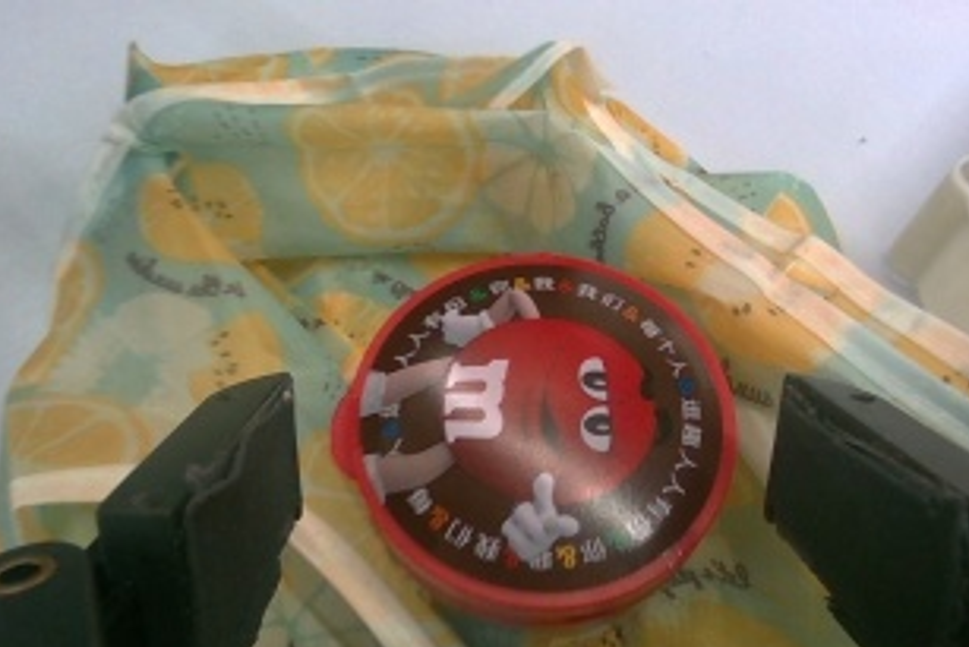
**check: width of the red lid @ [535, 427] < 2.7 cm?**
no

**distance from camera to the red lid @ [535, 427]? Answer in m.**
0.110 m

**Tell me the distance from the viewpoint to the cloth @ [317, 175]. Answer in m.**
0.185 m

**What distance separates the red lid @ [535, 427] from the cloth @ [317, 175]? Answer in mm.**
111 mm

